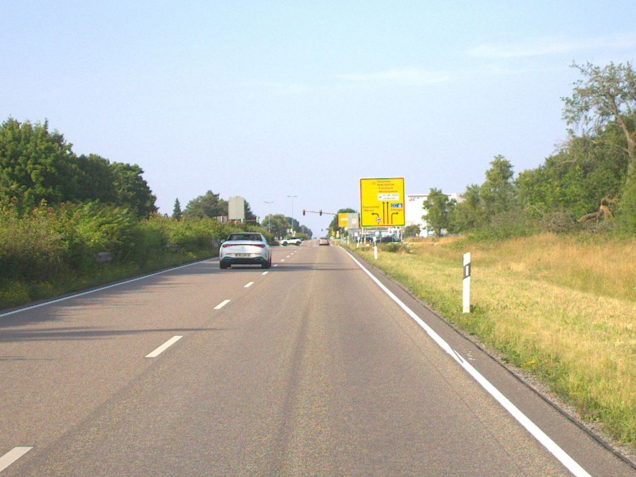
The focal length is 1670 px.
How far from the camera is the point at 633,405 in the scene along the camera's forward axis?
549 inches

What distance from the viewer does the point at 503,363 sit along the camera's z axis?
19206mm

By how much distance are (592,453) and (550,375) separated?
671cm

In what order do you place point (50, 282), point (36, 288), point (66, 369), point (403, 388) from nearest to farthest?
point (403, 388) < point (66, 369) < point (36, 288) < point (50, 282)

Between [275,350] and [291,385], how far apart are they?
14.6ft

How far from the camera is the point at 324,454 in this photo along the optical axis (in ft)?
37.4

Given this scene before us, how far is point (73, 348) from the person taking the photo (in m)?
21.2

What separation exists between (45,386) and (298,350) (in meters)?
5.23

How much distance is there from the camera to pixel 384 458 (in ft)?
36.5

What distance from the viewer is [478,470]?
10590 millimetres

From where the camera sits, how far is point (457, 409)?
1424 cm

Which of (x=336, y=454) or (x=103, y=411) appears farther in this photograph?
(x=103, y=411)

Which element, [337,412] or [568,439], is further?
[337,412]

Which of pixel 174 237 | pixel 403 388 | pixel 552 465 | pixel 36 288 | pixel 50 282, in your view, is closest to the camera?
pixel 552 465

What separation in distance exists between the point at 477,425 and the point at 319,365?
587cm

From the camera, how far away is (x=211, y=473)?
10.5m

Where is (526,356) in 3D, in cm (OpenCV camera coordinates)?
(245, 137, 1953)

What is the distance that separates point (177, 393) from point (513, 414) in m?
3.41

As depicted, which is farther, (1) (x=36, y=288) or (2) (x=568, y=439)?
(1) (x=36, y=288)

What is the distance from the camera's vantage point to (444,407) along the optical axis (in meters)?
14.5

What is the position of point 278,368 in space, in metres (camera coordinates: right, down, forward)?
(-0.43, 1.42, 18.25)

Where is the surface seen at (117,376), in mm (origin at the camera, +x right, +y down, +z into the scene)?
(-2075, 1420, 17261)

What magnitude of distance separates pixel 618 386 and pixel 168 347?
788 centimetres
